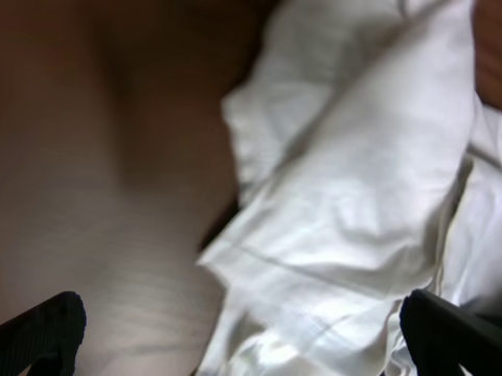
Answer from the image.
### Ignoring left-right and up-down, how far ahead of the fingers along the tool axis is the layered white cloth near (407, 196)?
Looks like 0.111 meters.

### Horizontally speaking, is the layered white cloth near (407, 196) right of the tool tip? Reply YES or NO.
YES

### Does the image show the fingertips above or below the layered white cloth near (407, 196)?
In the image, the fingertips are below the layered white cloth near (407, 196).

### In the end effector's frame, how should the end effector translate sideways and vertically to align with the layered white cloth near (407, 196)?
Move 0.099 meters to the right and 0.022 meters down.

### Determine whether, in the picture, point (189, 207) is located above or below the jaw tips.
Point (189, 207) appears above the jaw tips in the picture.

